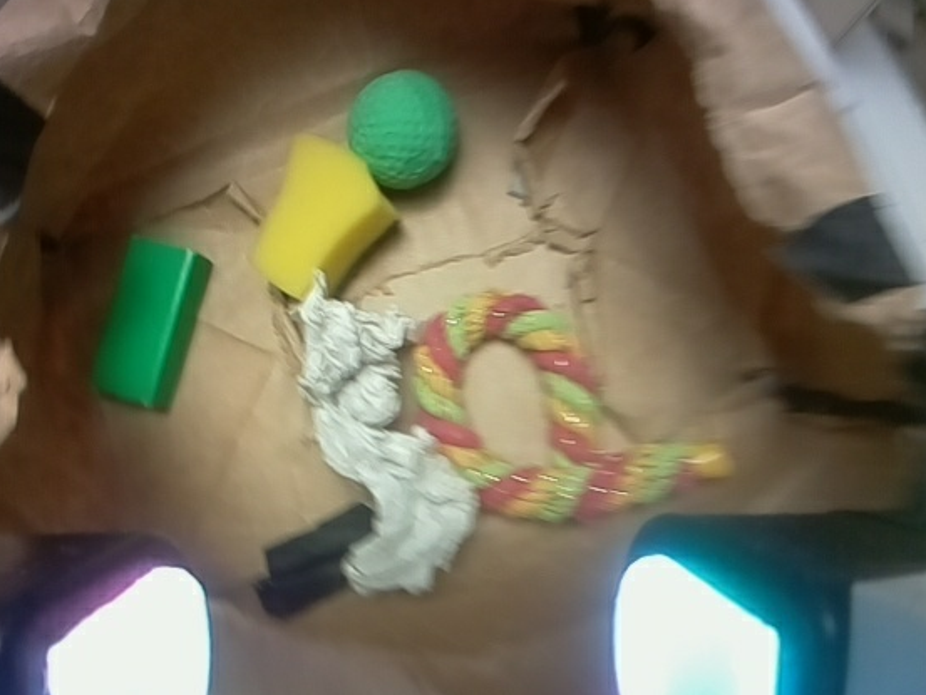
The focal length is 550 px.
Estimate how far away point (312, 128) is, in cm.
22.4
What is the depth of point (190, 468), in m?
0.213
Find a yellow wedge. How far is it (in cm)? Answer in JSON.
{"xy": [322, 215], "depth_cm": 19.1}
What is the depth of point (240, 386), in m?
0.215
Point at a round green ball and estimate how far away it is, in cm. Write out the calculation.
Pixel: (404, 129)
Opposite edges: (364, 160), (449, 96)
Apparent size = sqrt((449 - 364)**2 + (160 - 96)**2) = 106 px
Real size ~ 3.8 cm
Distance from the camera = focal length * real size / apparent size = 550 * 3.8 / 106 = 19.7 cm
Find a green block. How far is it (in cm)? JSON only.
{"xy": [151, 324], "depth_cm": 20.9}
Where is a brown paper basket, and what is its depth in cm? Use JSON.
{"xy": [689, 47], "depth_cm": 12.2}
